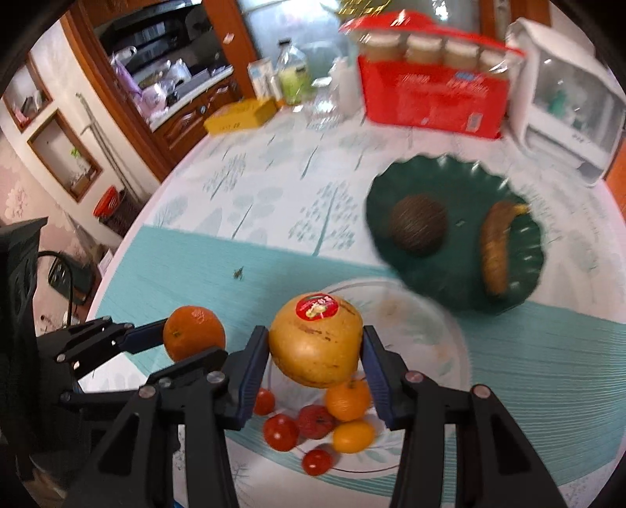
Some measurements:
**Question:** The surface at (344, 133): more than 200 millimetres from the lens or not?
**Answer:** yes

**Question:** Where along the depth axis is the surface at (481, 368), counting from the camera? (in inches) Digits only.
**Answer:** 7.0

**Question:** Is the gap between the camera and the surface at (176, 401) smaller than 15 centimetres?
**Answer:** yes

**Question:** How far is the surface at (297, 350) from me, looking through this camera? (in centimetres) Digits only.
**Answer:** 10.1

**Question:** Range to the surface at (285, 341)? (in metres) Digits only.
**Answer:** 0.105

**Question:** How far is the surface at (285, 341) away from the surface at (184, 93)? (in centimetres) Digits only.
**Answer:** 172.9

